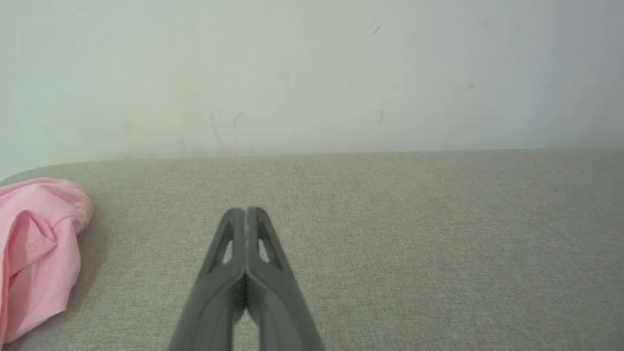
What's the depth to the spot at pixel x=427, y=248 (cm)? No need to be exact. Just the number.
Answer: 30
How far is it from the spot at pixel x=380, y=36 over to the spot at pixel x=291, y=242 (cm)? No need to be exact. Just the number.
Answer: 35
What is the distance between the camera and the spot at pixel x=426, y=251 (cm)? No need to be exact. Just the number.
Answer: 30
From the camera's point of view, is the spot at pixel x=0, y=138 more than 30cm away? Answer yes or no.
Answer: Yes
